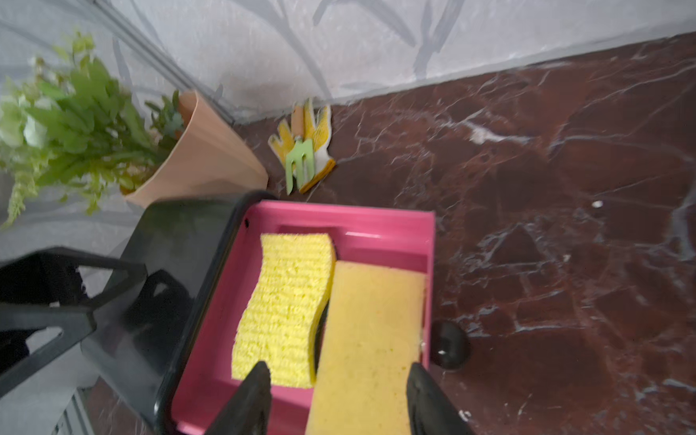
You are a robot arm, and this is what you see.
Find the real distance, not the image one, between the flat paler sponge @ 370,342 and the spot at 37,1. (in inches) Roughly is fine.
33in.
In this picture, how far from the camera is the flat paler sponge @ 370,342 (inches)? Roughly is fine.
8in.
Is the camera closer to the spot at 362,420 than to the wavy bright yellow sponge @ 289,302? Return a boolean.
True
